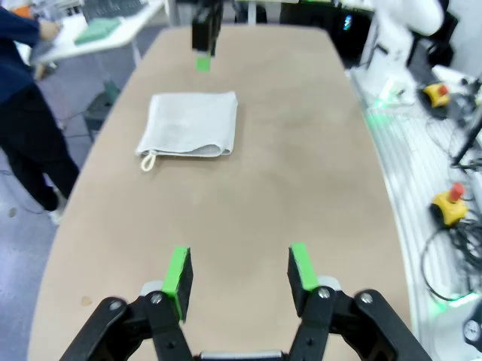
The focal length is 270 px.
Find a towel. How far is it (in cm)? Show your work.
Location: (189, 125)
Opposite edges: (143, 132), (235, 131)
Span in pixels = √((235 − 143)² + (132 − 131)²) = 92 px
Actual span ≈ 19.3 cm
Distance = focal length × actual span ÷ span in pixels = 270 × 19.3 ÷ 92 = 56.6 cm
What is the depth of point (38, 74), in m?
2.54
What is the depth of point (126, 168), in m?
0.49
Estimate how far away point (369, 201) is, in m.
0.44
